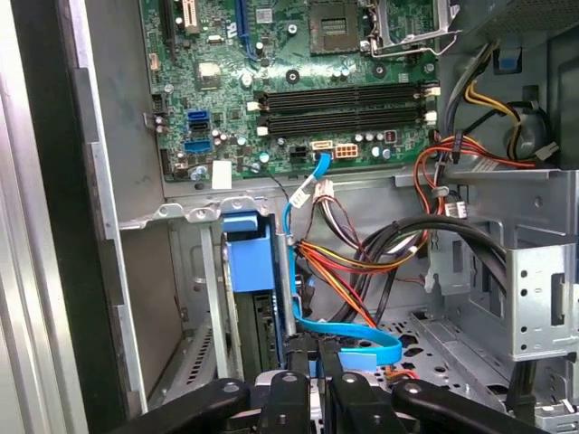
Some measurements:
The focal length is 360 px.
From the camera, the spot at <310, 181> is more distant than the spot at <384, 363> by 10.3 centimeters.
From the lens, the spot at <53, 162> is about 15.4 centimeters away.
In the comparison between the spot at <569, 315> and the spot at <68, 182>, the closer to the camera is the spot at <68, 182>.
Looking through the camera, the spot at <464, 69> is about 31.9 centimeters away.
In this image, the depth of the spot at <226, 95> is roughly 30.5 centimeters.
The Euclidean distance from the spot at <464, 69> to the spot at <384, 363> measures 27.8 centimeters.
